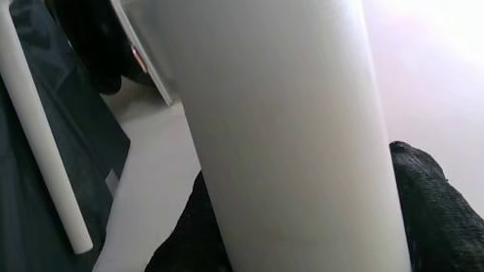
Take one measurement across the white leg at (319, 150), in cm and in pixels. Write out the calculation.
Physical size: about 2.9 cm
Edge pixels: (207, 182), (385, 133)
Apparent size = sqrt((385 - 207)^2 + (182 - 133)^2) = 185 px
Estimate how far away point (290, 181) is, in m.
0.055
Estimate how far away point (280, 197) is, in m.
0.056
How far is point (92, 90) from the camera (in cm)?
75.8
